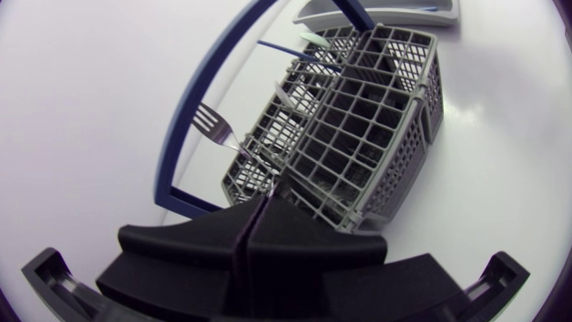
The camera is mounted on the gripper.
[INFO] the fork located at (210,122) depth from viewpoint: 19.1 cm
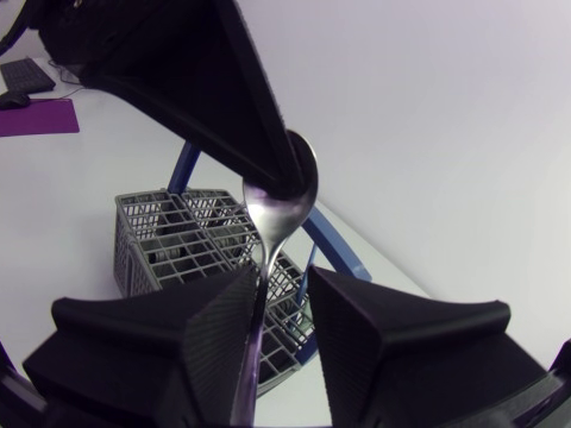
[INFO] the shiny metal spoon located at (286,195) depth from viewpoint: 10.6 cm
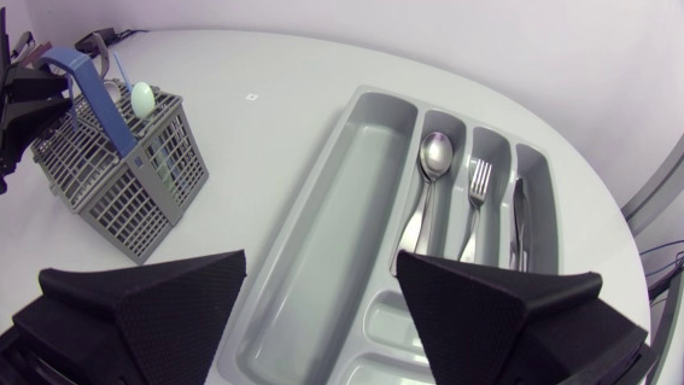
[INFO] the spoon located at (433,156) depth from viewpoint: 32.4 cm
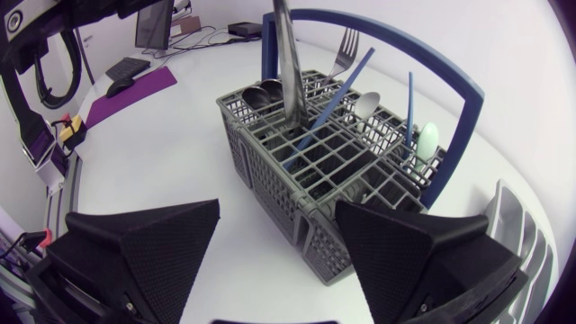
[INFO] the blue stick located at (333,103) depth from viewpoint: 16.1 cm
